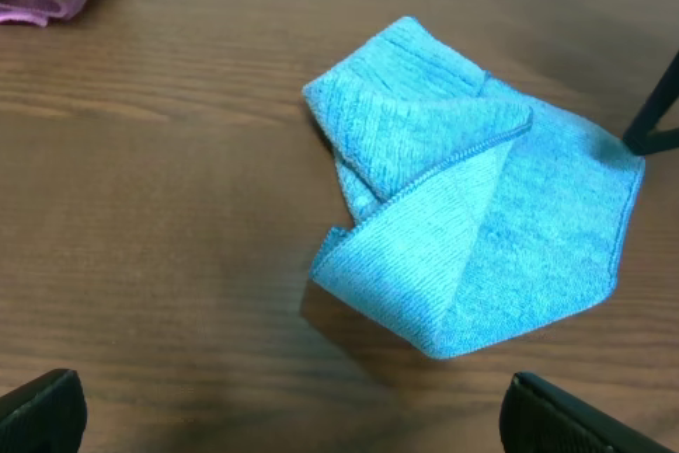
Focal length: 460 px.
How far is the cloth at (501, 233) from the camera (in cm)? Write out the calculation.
Actual size ≈ 18.3 cm
Edge pixels: (324, 131), (607, 295)
Size in the image = √((607 - 324)² + (295 - 131)²) = 327 px
Distance from the camera = focal length · actual size / size in the image = 460 · 18.3 / 327 = 25.7 cm
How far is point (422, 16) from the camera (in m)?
0.405
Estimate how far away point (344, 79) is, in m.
0.303
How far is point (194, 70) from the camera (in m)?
0.327
